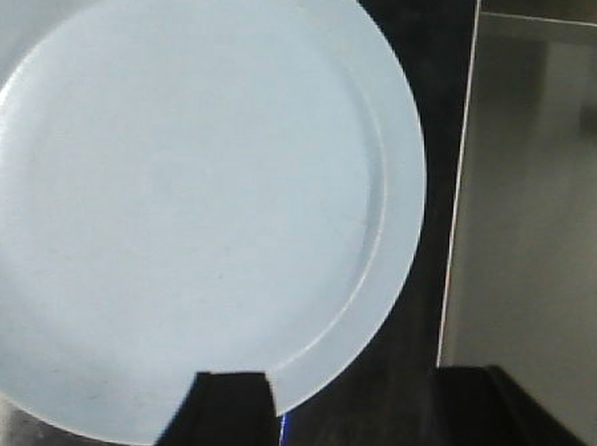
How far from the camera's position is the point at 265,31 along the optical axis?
0.826 ft

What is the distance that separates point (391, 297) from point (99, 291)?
0.355 ft

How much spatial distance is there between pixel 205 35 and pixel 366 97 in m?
0.065

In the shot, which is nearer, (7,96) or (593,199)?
(7,96)

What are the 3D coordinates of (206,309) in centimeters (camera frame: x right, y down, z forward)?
(-3.4, 3.2, 24.4)

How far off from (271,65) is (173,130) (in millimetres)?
44

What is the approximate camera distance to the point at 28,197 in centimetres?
25.3

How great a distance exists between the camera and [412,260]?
0.804 feet

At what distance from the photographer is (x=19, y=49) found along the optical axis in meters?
0.254

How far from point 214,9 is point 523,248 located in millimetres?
943

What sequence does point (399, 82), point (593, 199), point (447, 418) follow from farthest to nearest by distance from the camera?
1. point (593, 199)
2. point (399, 82)
3. point (447, 418)

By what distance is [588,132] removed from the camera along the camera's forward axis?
42.65 inches

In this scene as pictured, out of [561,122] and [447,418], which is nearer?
[447,418]

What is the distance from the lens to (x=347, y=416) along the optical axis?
0.791 ft

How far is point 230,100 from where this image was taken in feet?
0.821

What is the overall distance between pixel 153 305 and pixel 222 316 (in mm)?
26

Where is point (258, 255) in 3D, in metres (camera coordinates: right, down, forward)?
(-0.015, 0.012, 0.244)

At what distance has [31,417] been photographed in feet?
0.815

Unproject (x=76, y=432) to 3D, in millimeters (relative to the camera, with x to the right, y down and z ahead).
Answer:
(-76, 72, 230)

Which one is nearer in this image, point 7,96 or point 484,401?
point 484,401

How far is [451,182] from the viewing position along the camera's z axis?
0.810 ft

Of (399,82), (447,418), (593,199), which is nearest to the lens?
(447,418)

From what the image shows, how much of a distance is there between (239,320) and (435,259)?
76 millimetres
